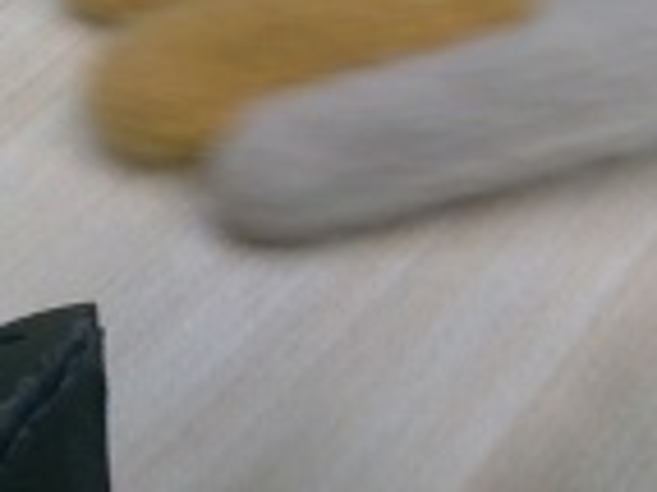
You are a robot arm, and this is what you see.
The z-distance from the camera to the spot at pixel (x=273, y=154) is 14 centimeters.
From the viewpoint of this photo, the spot at pixel (x=535, y=80) is 15 centimeters away.
Behind the spot at pixel (x=34, y=489), at a greater camera distance, sits the spot at pixel (x=144, y=356), by 6 centimeters.
The picture puts the spot at pixel (x=153, y=223) at a depth of 14 centimeters.
The picture puts the spot at pixel (x=167, y=20) at a depth of 15 centimeters.
From the viewpoint of this photo, the spot at pixel (x=411, y=485) is 13 centimeters away.
Going straight from the spot at pixel (x=535, y=80) to the spot at pixel (x=411, y=485) covers 6 centimeters.
